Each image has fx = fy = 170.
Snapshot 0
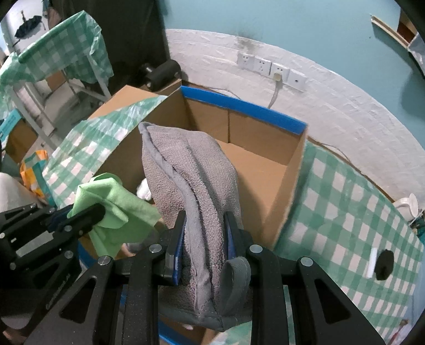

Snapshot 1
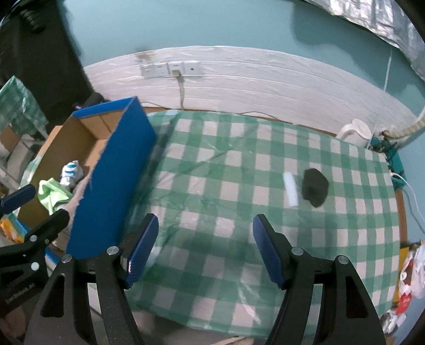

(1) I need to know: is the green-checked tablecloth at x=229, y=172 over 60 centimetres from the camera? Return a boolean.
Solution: False
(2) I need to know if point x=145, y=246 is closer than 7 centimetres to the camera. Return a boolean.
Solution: False
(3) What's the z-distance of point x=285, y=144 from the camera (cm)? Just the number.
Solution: 33.3
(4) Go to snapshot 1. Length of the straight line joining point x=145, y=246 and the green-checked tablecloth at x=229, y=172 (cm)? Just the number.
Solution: 24.3
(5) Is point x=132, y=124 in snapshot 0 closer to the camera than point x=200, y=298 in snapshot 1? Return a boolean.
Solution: False
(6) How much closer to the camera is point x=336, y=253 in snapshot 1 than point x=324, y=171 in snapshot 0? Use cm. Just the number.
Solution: 6.2
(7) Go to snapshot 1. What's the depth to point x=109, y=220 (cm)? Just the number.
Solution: 21.7
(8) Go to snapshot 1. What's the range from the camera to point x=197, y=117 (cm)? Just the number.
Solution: 36.7
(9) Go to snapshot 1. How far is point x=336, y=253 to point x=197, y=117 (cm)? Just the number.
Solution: 40.0
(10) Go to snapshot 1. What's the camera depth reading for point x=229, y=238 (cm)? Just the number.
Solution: 25.6
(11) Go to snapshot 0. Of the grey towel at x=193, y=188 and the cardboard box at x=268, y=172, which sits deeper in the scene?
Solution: cardboard box
